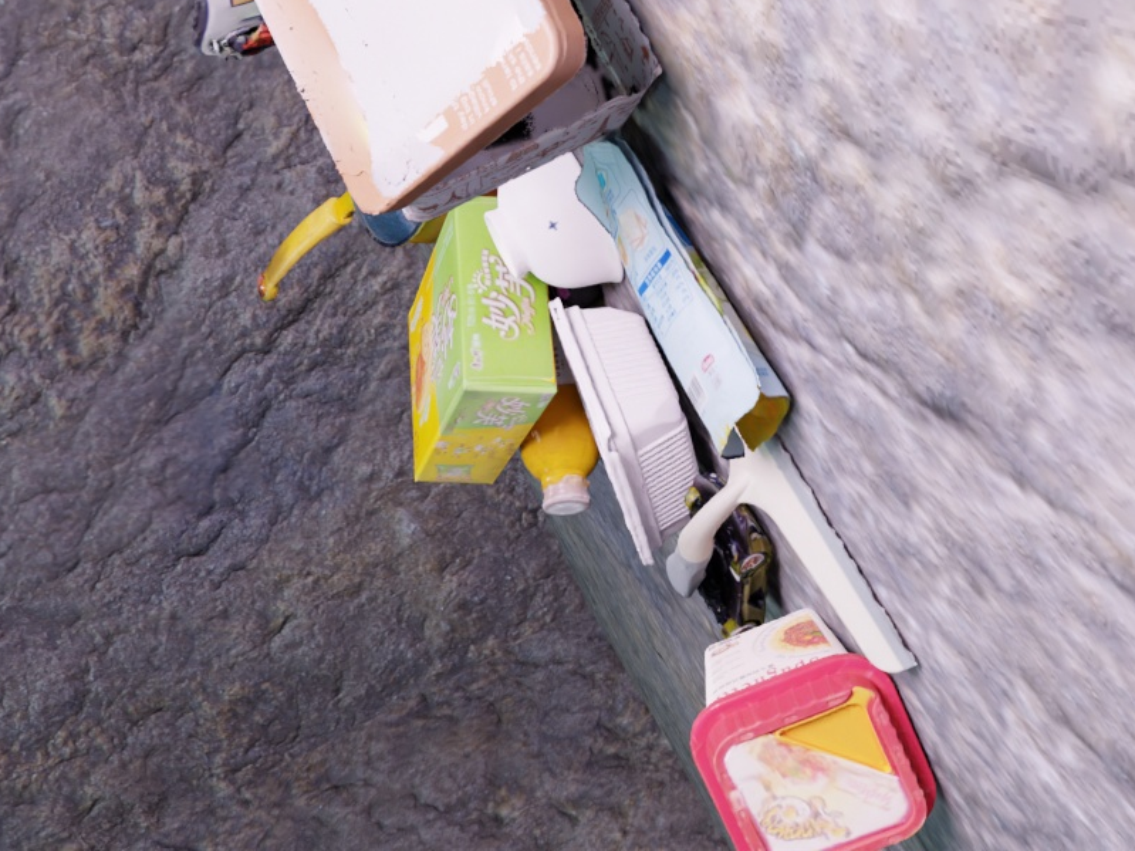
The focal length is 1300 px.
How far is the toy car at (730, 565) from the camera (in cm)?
87.5
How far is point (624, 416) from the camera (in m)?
0.86
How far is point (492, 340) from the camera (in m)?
0.97
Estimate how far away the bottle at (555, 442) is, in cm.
103.3
